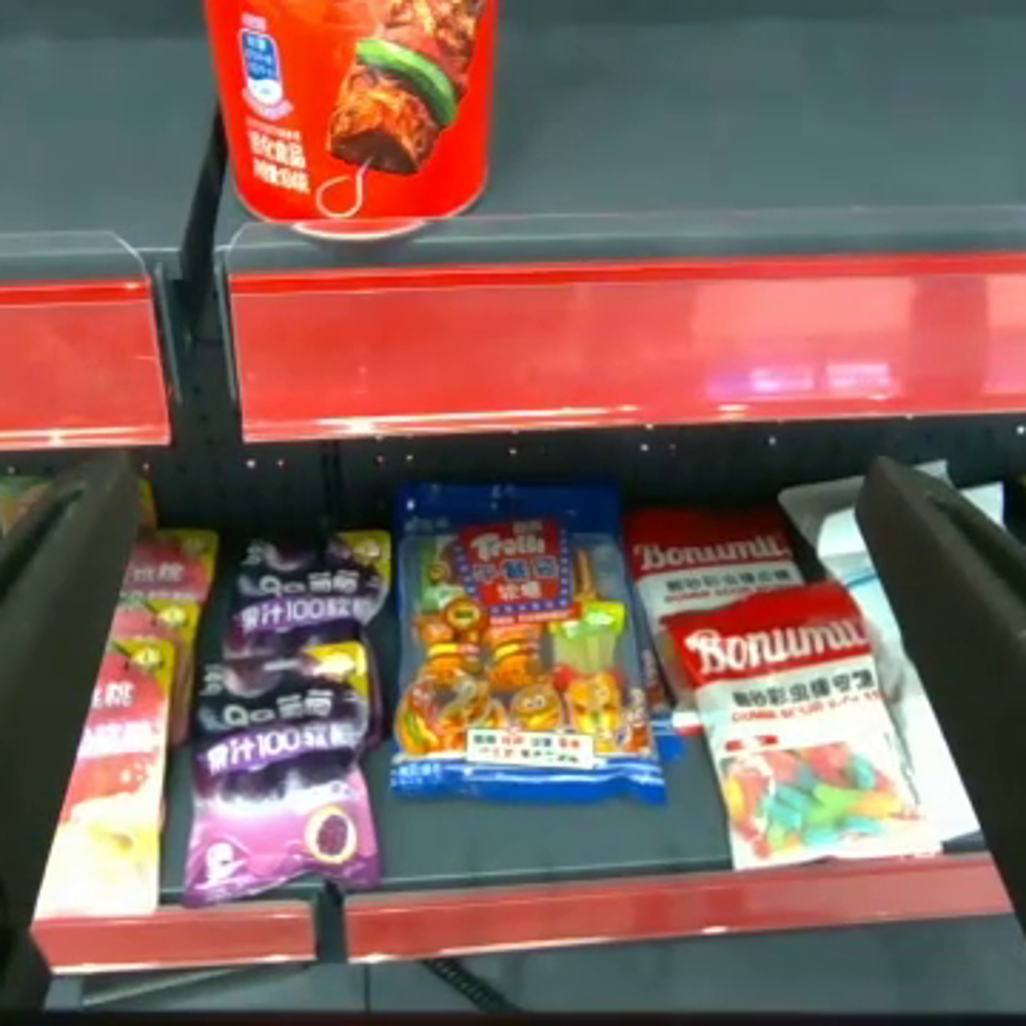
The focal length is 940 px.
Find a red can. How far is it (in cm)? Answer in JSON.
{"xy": [357, 75], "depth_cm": 19.5}
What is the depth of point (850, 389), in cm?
22.9
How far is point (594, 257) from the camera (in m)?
0.22
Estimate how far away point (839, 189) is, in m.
0.23
